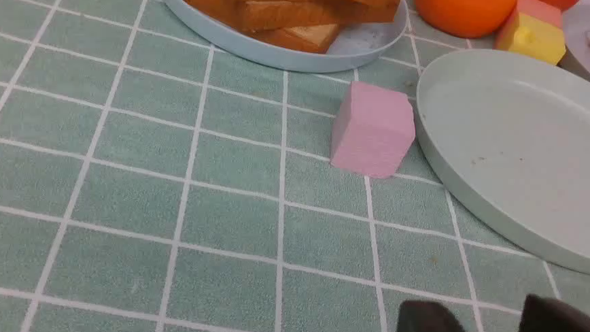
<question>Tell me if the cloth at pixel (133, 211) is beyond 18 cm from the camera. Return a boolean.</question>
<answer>True</answer>
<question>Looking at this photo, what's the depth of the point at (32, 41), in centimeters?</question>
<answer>Its depth is about 34.2 cm.</answer>
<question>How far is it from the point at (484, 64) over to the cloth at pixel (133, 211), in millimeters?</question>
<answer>I'd say 283 mm.</answer>
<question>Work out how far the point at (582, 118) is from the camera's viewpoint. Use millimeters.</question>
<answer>The depth is 453 mm.</answer>
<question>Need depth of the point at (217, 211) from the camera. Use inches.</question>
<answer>11.4 in, roughly.</answer>
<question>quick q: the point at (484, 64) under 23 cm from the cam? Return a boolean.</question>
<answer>False</answer>
